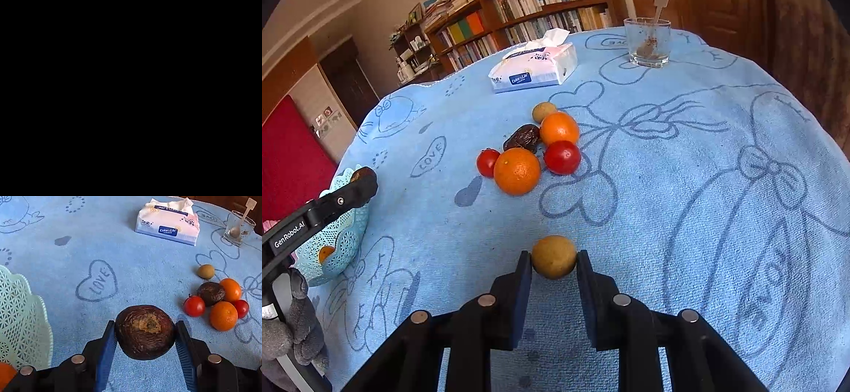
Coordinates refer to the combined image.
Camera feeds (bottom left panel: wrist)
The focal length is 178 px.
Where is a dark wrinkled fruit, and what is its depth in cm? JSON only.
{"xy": [145, 332], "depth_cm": 10.6}
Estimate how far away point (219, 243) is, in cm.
38.6
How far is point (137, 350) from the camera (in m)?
0.102
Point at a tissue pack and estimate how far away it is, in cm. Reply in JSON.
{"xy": [167, 226], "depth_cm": 33.6}
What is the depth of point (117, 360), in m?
0.170
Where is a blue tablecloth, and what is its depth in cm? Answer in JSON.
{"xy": [118, 243], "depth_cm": 31.7}
